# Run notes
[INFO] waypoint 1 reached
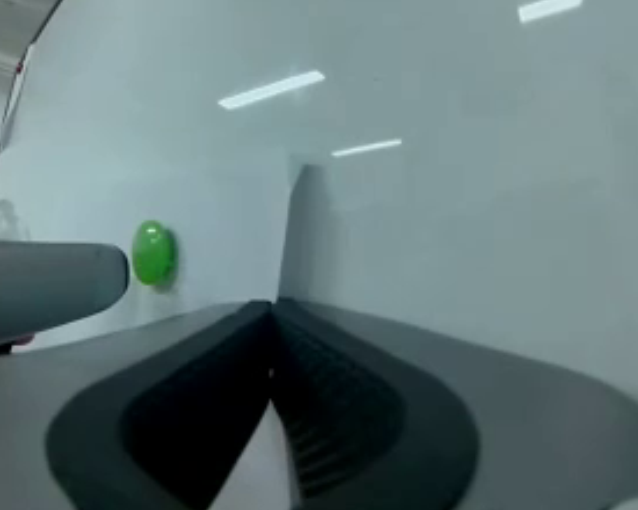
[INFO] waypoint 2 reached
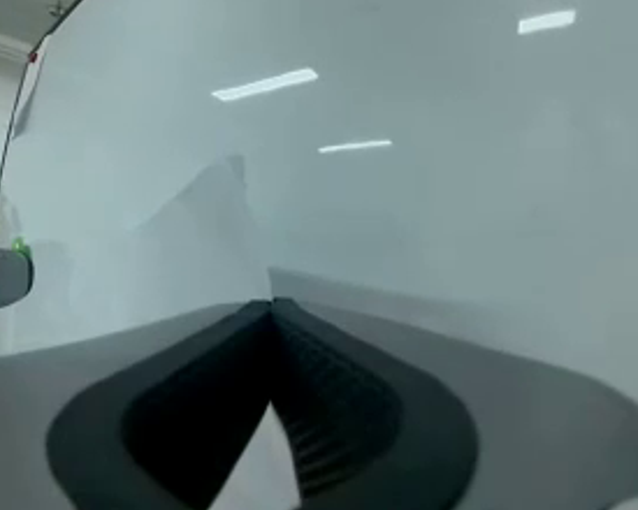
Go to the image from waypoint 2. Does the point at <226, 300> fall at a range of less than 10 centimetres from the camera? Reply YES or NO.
NO

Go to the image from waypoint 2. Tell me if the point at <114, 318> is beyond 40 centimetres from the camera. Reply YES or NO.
NO

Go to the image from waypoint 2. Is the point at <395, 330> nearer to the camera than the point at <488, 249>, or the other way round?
The point at <488, 249> is the nearer one.

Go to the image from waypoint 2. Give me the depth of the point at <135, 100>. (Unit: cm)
Approximately 26 centimetres.

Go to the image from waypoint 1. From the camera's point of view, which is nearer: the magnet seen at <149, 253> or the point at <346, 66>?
The point at <346, 66> is closer to the camera.

